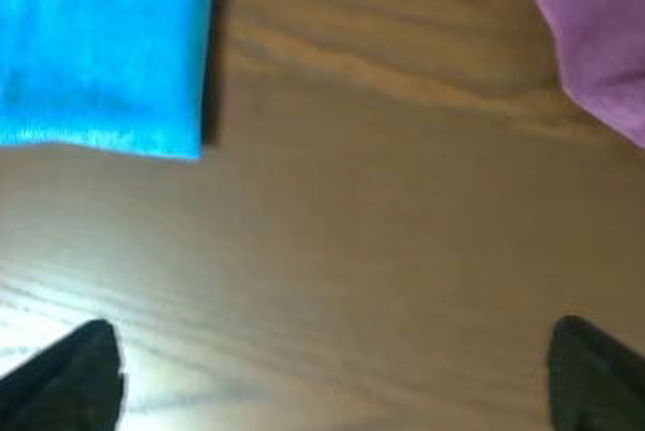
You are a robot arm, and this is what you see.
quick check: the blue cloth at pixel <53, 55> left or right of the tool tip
left
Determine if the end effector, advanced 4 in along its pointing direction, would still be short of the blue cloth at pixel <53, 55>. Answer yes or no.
yes
